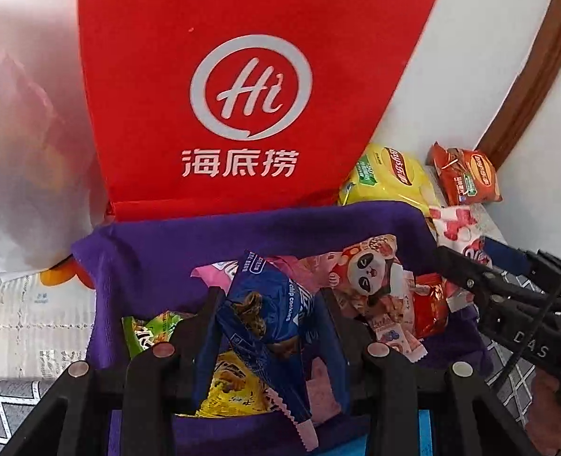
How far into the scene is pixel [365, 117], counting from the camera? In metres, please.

about 0.222 metres

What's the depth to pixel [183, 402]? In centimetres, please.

about 6.4 centimetres

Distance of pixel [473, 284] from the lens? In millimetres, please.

about 140 millimetres

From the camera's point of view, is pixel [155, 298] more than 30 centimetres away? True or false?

false

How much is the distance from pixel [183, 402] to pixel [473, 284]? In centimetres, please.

about 15.8 centimetres

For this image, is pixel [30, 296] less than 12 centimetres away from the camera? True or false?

false

